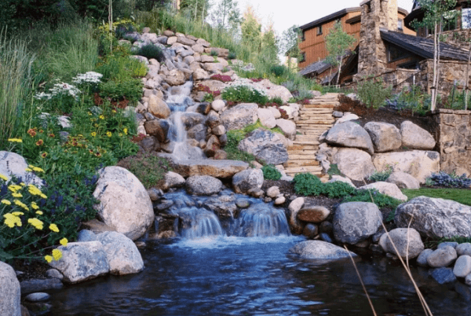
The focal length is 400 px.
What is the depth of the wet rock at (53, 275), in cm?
469.9
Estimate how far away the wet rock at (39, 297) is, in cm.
415.2
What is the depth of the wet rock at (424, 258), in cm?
582.8
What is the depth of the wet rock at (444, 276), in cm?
515.2
